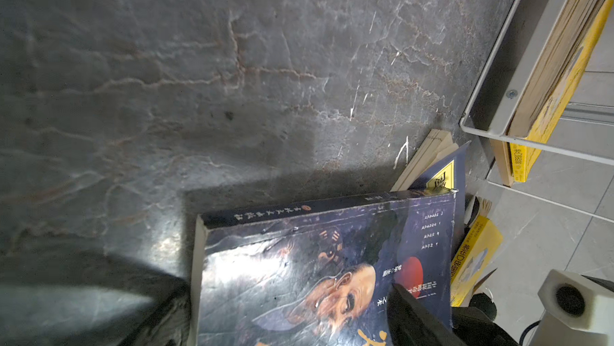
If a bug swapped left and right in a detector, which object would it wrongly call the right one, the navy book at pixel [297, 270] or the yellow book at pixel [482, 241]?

The navy book

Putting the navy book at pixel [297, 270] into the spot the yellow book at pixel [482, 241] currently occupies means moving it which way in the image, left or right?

Right

